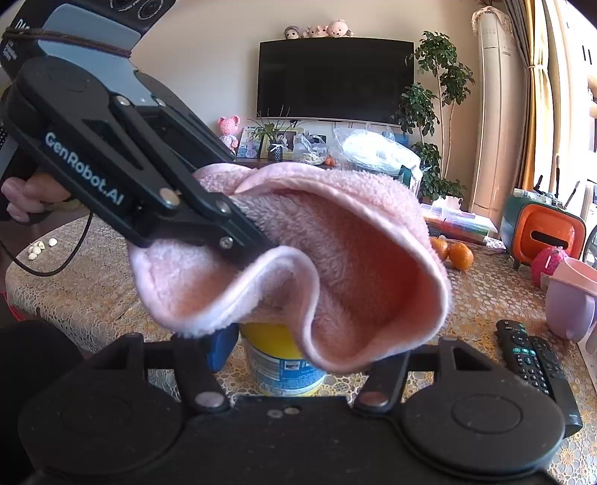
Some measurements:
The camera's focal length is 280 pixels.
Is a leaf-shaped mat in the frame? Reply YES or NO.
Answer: NO
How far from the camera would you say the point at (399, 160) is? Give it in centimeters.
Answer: 56.4cm
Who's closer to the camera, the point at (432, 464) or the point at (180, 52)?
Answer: The point at (432, 464)
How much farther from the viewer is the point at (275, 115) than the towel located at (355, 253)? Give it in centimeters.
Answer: 187.3cm
